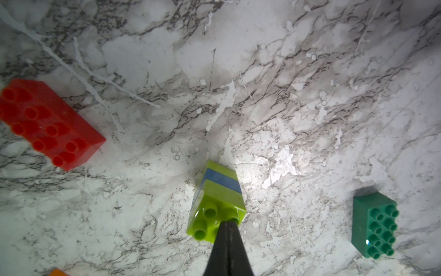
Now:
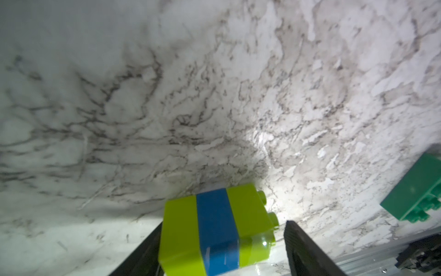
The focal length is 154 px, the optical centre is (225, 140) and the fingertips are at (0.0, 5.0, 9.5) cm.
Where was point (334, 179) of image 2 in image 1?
[281, 236]
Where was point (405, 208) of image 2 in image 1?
[363, 245]
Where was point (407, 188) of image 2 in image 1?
[357, 227]
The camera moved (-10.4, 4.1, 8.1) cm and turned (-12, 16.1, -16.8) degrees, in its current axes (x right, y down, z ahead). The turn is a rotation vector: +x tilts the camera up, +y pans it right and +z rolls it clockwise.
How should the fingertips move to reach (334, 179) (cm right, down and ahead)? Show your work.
Same point in image 1: (281, 236)
Lens distortion: small
With the camera's turn undone = (281, 236) rotated by (12, -16.1, 16.8) degrees = (211, 198)
Shift in x = 211 - 334 = -123 px
Pixels from centre = 211 - 225 = -14 px
Depth = (focal length * move right - pixels from centre * move ahead) / shift = (154 * (-10.4) - (-14) * 8.1) / (-123) = (-1601.6 - (-113.4)) / (-123) = -1488.2 / (-123) = 12.1 cm
Right of the camera: about 8.6 cm
Down from the camera: about 2.8 cm
Offset = (right, down, depth) - fingertips = (8.6, 2.8, 12.1) - (0.0, 5.0, 9.5) = (8.6, -2.2, 2.6) cm
Would the fingertips close on that exact spot? no
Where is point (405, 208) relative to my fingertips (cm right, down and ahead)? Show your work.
Same point in image 1: (363, 245)
Lens distortion: small
With the camera's turn undone = (363, 245) rotated by (12, -16.1, 16.8) degrees = (268, 213)
Shift in x = 268 - 405 = -137 px
Pixels from centre = 268 - 225 = 43 px
Depth = (focal length * move right - pixels from centre * move ahead) / shift = (154 * (-10.4) - 43 * 8.1) / (-137) = (-1601.6 - 348.3) / (-137) = -1949.9 / (-137) = 14.2 cm
Right of the camera: about 16.6 cm
Down from the camera: about 5.8 cm
Offset = (right, down, depth) - fingertips = (16.6, 5.8, 14.2) - (0.0, 5.0, 9.5) = (16.6, 0.8, 4.7) cm
Would the fingertips close on that exact spot? no
